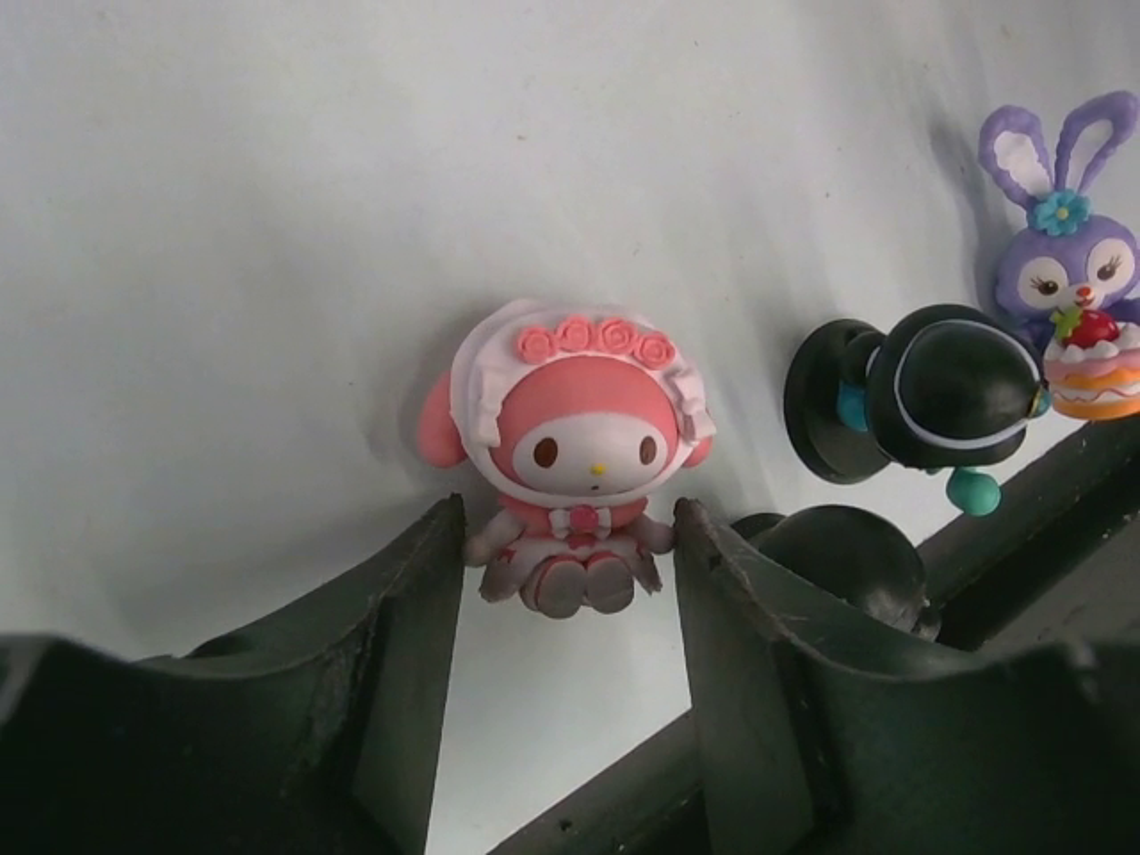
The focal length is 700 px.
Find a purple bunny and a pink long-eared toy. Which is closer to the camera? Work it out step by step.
Purple bunny: at (1074, 257), depth ~ 19.8 cm
Pink long-eared toy: at (572, 405), depth ~ 12.5 cm
Compare the depths: 12.5 < 19.8
Answer: pink long-eared toy
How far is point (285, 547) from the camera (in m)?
0.139
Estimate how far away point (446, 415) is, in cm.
13.6
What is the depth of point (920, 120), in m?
0.207
